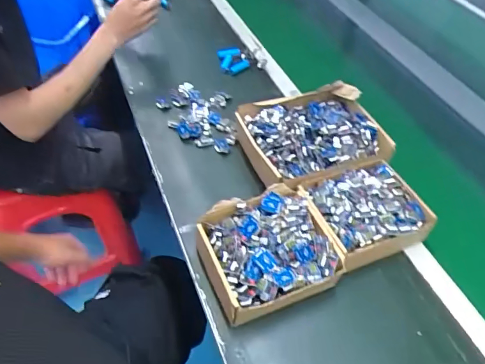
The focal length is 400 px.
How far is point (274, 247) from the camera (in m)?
0.523
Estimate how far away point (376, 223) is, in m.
0.577
